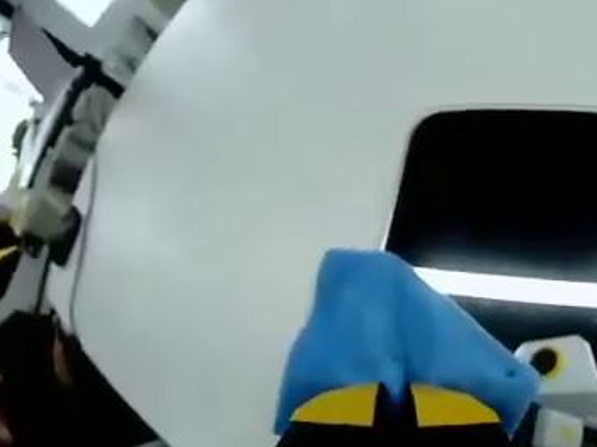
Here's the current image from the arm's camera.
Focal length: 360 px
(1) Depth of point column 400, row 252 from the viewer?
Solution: I'd estimate 149 millimetres.
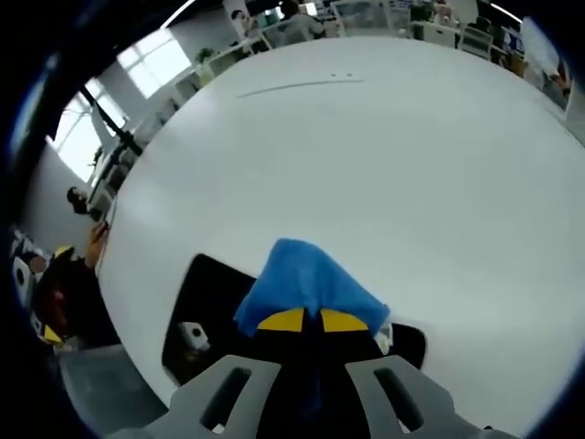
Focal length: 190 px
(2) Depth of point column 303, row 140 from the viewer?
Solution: I'd estimate 226 millimetres.
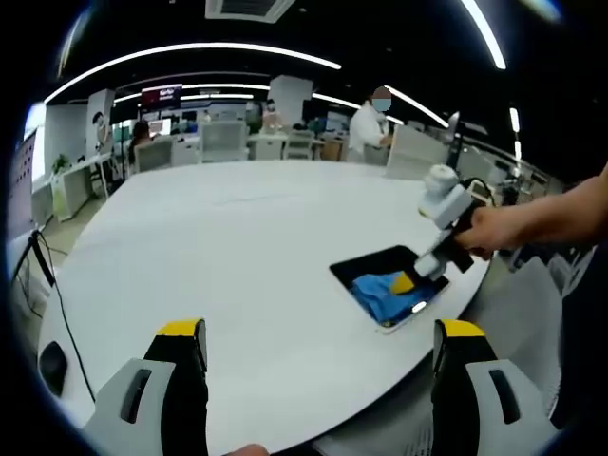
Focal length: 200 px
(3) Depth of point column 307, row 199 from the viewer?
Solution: I'd estimate 674 millimetres.
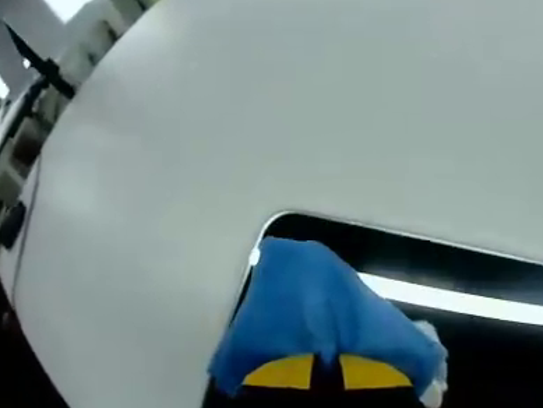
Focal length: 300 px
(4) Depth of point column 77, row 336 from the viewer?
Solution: I'd estimate 211 millimetres.
